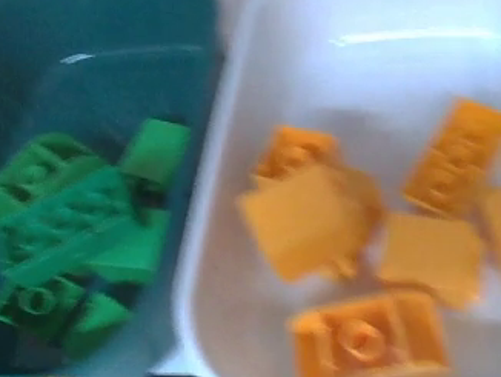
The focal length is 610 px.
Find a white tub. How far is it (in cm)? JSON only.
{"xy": [360, 45], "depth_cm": 36.5}
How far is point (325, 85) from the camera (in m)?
0.360
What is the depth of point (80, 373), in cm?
23.5
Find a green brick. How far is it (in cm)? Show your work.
Location: (155, 153)
Edge pixels: (142, 179), (168, 121)
Apparent span = √((168 - 142)² + (179 - 121)²) = 64 px
Real span ≈ 3.8 cm
Depth = focal length · real span / apparent span = 610 · 3.8 / 64 = 36.2 cm
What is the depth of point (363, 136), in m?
0.338
